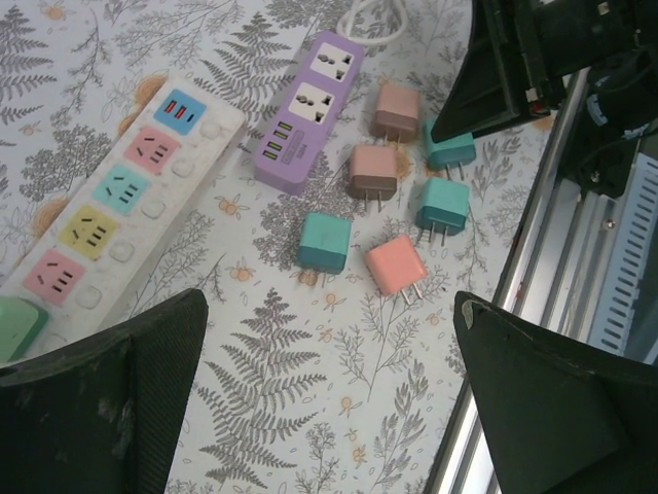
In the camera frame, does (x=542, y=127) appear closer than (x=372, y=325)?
No

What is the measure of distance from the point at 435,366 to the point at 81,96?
40.9 cm

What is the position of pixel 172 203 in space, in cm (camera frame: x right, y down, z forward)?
(-12.6, -3.7, 33.0)

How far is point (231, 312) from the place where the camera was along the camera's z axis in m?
0.35

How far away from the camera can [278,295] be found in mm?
354

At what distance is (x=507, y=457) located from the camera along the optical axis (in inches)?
4.02

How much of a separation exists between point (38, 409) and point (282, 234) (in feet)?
1.00

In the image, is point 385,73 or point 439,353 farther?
point 385,73

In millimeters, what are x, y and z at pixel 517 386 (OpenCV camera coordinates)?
(46, 33, 96)

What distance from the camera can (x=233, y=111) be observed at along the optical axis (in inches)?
13.96

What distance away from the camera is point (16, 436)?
0.06 m

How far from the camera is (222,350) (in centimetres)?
33.8

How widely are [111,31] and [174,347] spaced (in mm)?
399

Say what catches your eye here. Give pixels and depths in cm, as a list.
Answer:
- green plug (15,327): 27.0 cm
- purple strip (308,113): 36.4 cm
- white socket strip (113,206): 32.3 cm

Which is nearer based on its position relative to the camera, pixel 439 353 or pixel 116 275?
pixel 116 275

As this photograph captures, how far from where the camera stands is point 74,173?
0.36 metres

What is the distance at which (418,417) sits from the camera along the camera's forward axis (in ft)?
1.14

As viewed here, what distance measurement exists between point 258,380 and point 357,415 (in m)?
0.09
